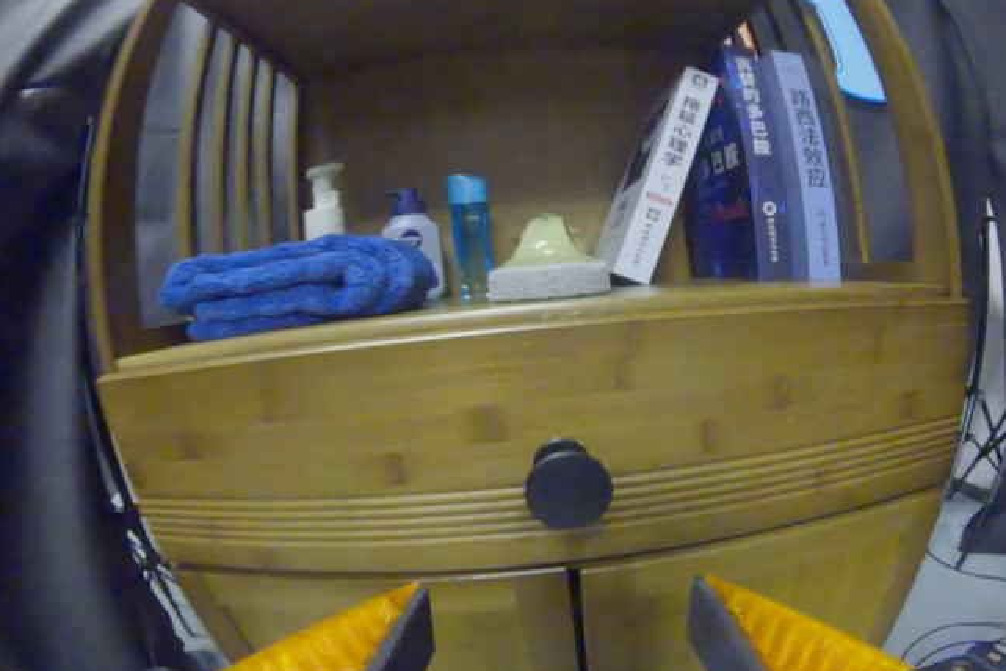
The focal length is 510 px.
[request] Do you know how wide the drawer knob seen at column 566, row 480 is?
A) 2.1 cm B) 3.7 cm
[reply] B
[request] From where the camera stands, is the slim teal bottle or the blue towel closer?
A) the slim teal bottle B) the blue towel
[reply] B
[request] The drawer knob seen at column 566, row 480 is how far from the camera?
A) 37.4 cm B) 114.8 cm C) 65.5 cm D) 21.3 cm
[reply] D
